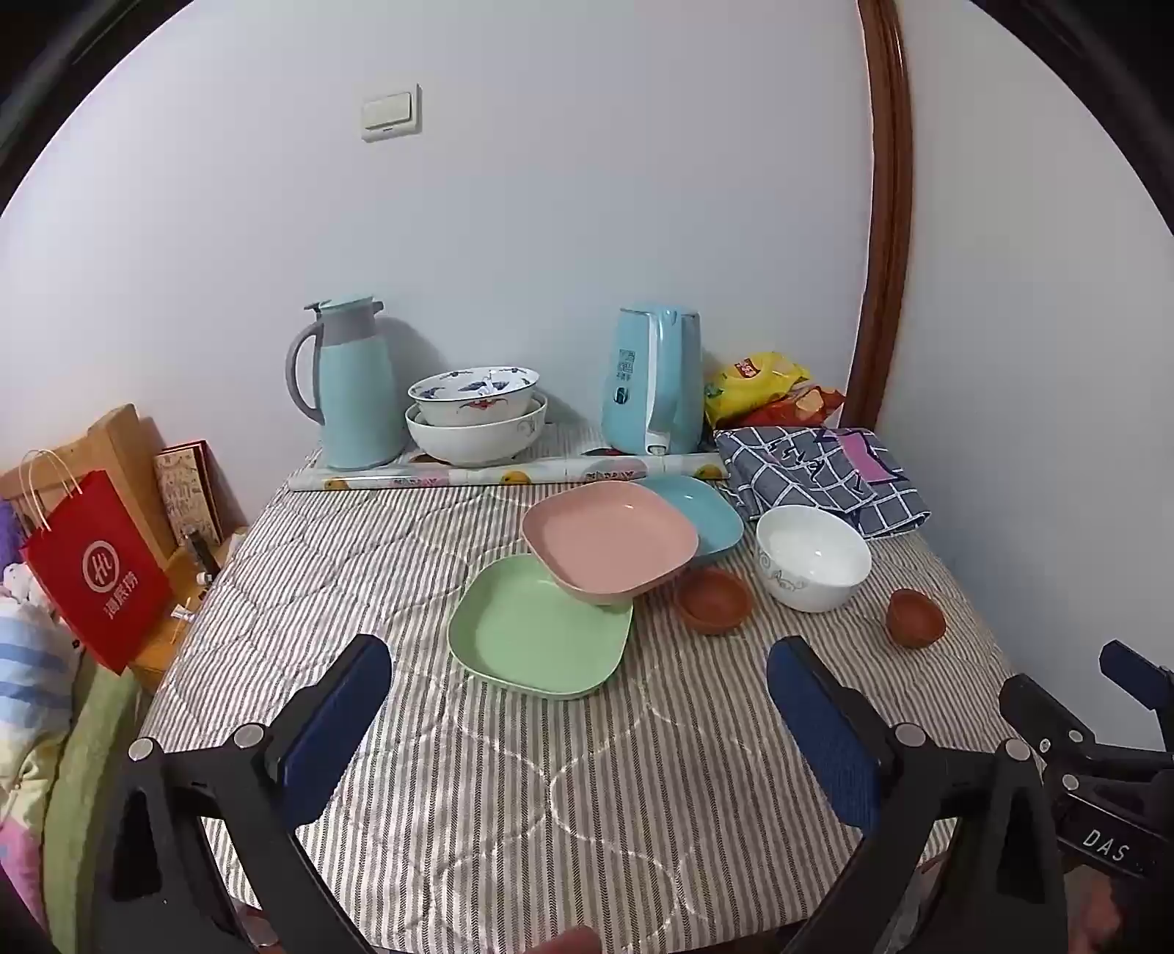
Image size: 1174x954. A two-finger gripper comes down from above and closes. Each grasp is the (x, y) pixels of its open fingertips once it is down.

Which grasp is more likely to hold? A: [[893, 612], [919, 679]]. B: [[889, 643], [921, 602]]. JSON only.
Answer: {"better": "B", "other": "finger_hits_object"}

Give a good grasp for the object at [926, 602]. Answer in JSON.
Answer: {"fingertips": [[879, 602], [941, 652]]}

